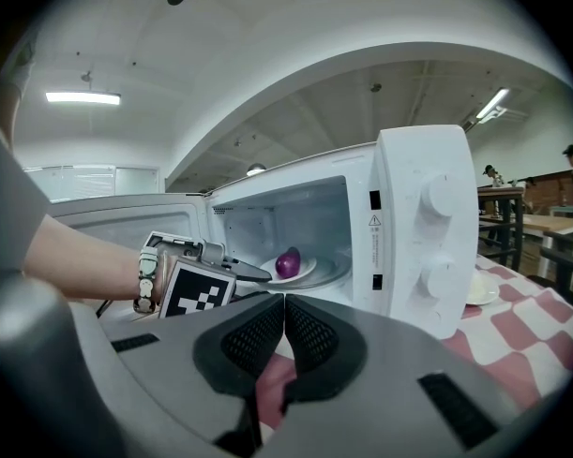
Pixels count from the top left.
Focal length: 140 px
Tell me the distance from the camera to the surface at <324, 322>. Reply in plain English.
Answer:
That's 6.7 cm.
Tell me if the surface at <158, 246> is nearer to the camera than 7 cm. Yes or no?
Answer:
No
Is the surface at <312, 317> less than 10 cm out from the lens? Yes or no?
Answer:
Yes
At what distance from the camera does the surface at <159, 214> appear? Reply in plain English.
Answer:
The camera is 21.4 cm from the surface at <159, 214>.
Give me the direct distance from the surface at <324, 322> to the surface at <158, 246>. Reply in plain English.
Answer:
About 20.2 cm, straight-line.
